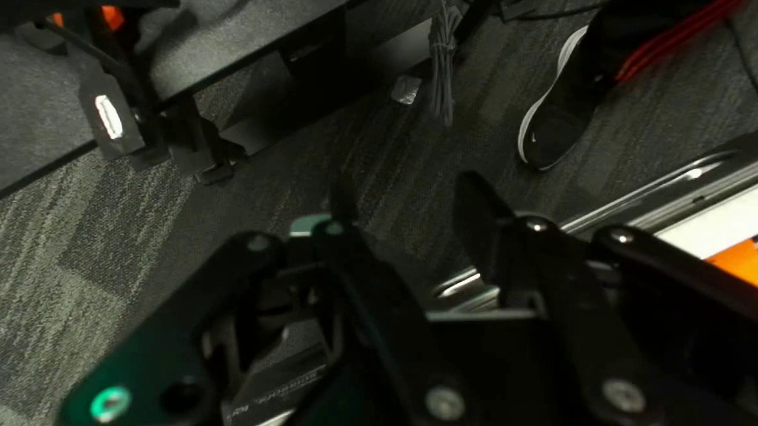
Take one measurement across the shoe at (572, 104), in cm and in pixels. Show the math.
True span ≈ 11.2 cm
Endpoints: (547, 91), (592, 115)
Span in pixels = sqrt((592 - 547)^2 + (115 - 91)^2) = 51 px
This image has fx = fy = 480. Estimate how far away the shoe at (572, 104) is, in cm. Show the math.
Distance = focal length * true span / span in pixels = 480 * 11.2 / 51 = 105.4 cm
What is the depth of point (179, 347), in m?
0.08
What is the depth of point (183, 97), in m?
0.33
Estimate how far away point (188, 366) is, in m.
0.08
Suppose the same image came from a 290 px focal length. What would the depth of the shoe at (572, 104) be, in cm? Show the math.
Distance = focal length * true span / span in pixels = 290 * 11.2 / 51 = 63.7 cm
